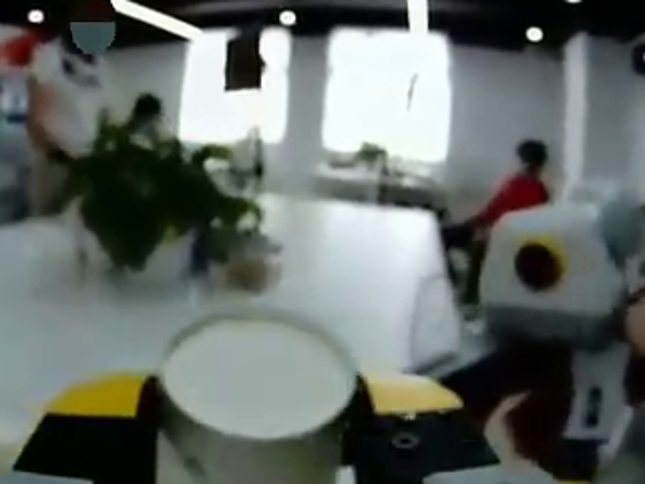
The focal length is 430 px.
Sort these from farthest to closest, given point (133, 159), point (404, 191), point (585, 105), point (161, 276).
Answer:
point (585, 105) > point (404, 191) > point (161, 276) > point (133, 159)

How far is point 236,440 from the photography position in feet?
0.30

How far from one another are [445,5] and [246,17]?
2612mm

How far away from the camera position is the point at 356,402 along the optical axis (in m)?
0.11

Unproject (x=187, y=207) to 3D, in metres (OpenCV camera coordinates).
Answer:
(-0.237, -0.059, 0.732)

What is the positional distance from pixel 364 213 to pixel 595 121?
3.50 meters

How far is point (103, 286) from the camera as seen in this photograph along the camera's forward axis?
0.73 meters

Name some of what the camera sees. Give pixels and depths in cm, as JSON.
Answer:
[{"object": "paper cup", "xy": [254, 440], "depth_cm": 9.1}, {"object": "potted plant", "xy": [143, 199], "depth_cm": 65.5}]

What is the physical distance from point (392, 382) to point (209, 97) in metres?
5.76

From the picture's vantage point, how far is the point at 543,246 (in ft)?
0.60

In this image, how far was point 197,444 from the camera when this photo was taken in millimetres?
94

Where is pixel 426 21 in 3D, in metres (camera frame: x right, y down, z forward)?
(1.295, -2.451, 4.349)

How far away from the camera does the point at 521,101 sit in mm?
4453

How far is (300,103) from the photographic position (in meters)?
5.12

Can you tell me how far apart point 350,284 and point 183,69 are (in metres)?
5.42

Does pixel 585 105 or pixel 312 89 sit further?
pixel 312 89

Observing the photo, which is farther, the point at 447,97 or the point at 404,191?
the point at 447,97

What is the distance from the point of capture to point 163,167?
699 mm
